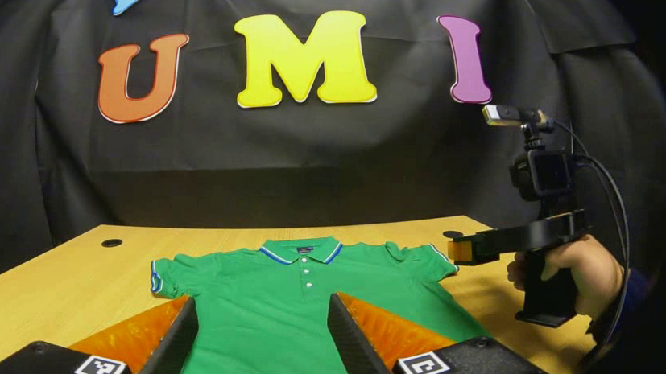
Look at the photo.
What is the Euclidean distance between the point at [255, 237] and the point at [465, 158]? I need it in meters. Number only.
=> 0.587
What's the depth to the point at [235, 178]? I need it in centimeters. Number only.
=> 55.1
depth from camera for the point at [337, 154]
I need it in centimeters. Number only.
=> 57.9
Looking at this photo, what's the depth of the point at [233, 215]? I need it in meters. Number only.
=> 0.572
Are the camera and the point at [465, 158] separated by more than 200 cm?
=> nope
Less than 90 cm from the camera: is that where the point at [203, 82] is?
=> yep
